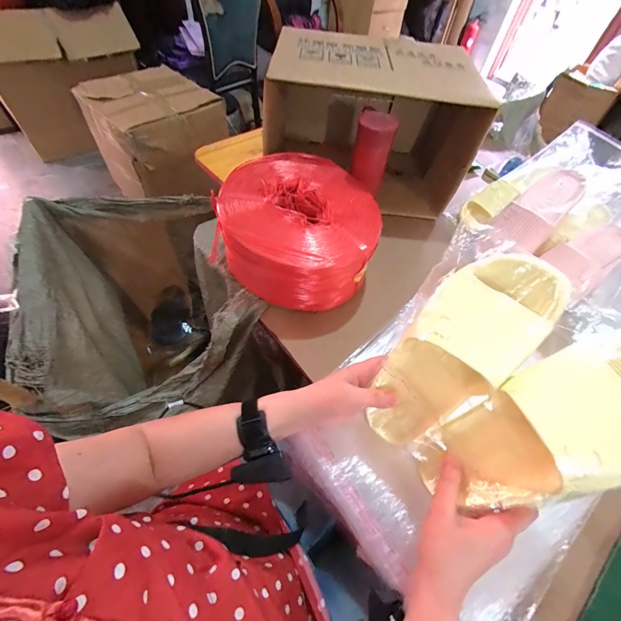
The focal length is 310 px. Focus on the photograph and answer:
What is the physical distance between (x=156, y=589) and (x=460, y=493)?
0.28 metres

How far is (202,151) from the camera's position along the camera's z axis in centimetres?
79.7

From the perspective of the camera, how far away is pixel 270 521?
1.454 feet

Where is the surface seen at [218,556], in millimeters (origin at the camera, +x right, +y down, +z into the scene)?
(-94, 250, 318)

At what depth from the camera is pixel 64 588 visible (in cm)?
18.5

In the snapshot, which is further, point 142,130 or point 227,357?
point 142,130

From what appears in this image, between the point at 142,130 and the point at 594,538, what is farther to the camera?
the point at 142,130

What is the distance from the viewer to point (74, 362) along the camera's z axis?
0.58 m

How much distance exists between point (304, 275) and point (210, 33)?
1517mm

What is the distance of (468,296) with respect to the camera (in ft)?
1.02

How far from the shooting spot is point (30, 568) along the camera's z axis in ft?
0.60

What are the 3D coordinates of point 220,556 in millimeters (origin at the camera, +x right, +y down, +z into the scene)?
(-92, 250, 319)

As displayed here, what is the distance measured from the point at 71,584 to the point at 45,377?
0.44 m

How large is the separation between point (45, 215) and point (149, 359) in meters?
0.41

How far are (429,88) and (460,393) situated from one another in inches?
20.49

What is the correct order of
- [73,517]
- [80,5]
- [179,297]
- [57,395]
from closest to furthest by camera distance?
[73,517], [57,395], [179,297], [80,5]

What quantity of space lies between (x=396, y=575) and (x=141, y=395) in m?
0.50

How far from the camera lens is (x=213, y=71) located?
1.51m

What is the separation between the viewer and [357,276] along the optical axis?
20.57 inches

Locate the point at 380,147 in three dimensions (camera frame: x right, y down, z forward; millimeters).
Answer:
(123, -285, 549)

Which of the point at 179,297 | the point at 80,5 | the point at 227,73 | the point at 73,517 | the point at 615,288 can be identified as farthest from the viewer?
the point at 227,73

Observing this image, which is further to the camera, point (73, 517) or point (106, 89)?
point (106, 89)

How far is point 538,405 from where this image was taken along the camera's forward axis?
0.27 metres
